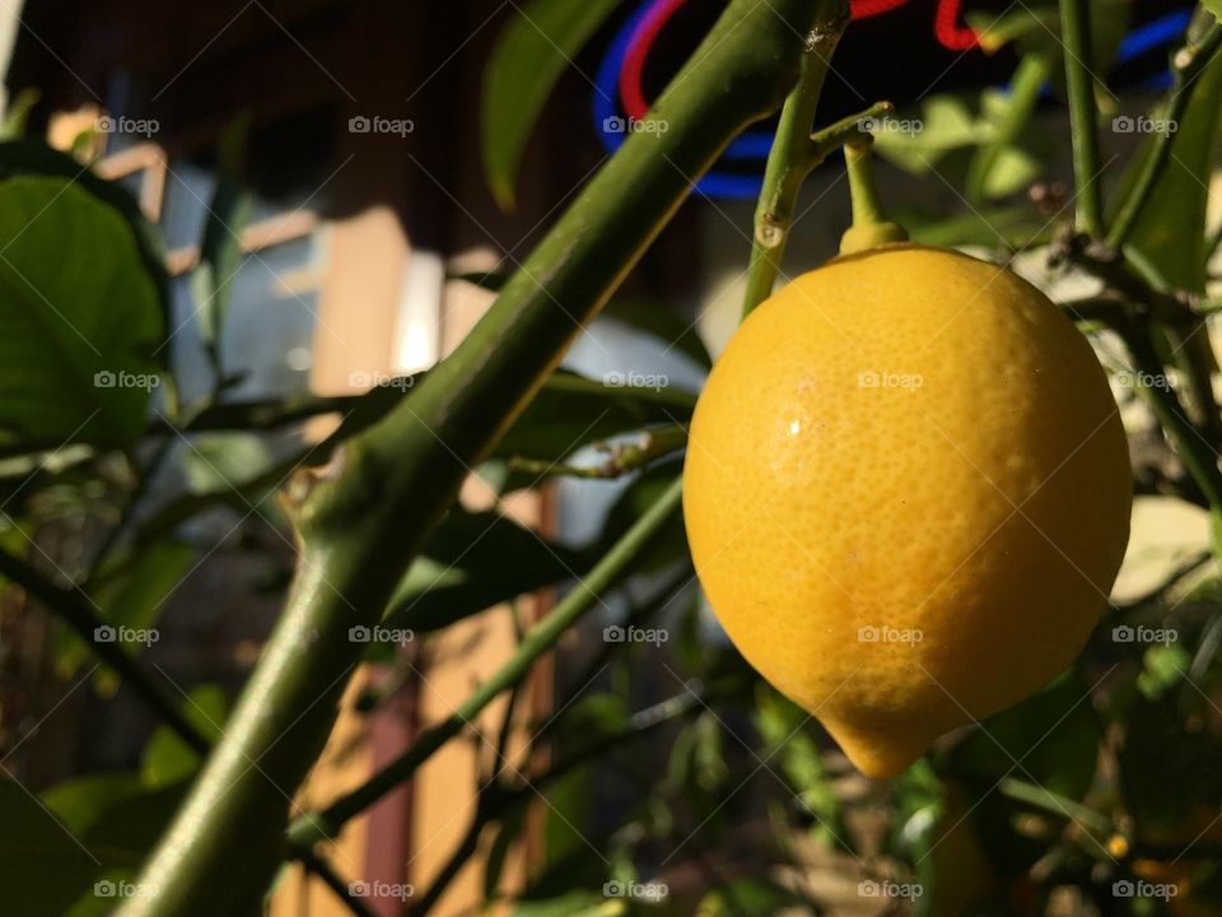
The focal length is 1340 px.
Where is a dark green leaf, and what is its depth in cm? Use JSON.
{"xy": [477, 569], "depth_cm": 27.5}
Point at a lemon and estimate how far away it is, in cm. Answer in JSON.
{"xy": [905, 493], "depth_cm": 18.8}
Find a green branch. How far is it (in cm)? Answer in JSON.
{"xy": [499, 682], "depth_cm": 23.9}
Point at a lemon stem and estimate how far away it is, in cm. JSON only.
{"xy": [866, 204], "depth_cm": 22.2}
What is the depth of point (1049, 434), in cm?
18.8
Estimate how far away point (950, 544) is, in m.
0.187
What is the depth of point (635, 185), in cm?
14.2
